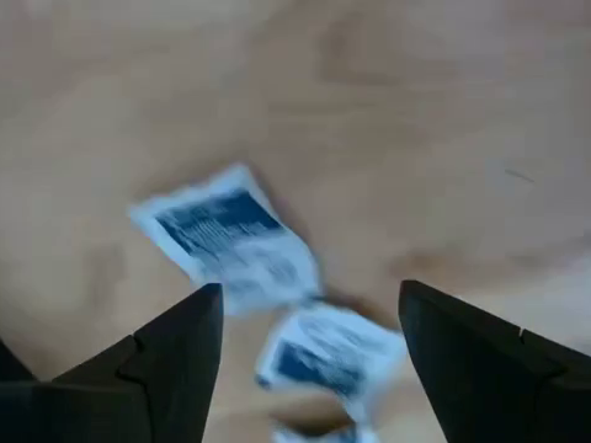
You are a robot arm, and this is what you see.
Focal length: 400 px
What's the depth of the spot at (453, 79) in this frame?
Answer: about 10.6 centimetres
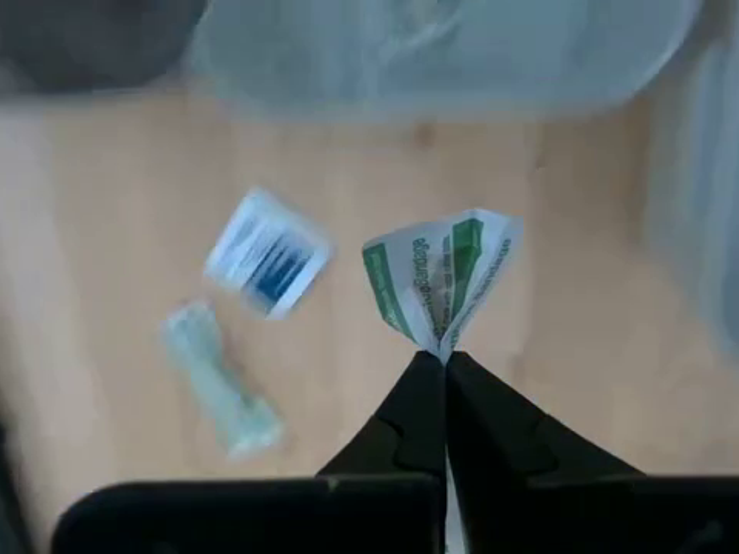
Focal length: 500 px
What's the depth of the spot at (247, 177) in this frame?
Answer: about 23.6 centimetres
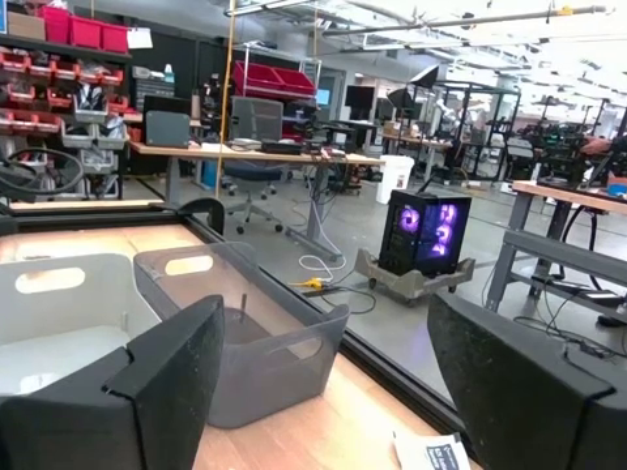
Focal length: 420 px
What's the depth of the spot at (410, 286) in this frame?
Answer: about 226.6 centimetres
